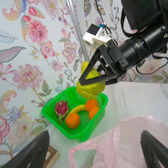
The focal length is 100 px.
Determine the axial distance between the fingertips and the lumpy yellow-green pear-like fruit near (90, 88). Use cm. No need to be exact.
12 centimeters
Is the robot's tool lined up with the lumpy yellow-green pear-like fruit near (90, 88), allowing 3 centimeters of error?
Yes
